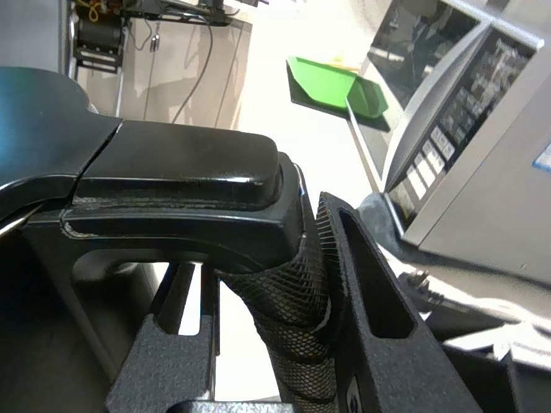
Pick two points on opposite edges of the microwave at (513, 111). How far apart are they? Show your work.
True size ≈ 27.1 cm
Edges: (472, 264), (536, 29)
Size in pixels = √((536 - 472)² + (264 - 29)²) = 244 px
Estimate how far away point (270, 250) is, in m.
0.079
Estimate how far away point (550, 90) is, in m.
0.367
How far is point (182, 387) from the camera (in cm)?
6.9
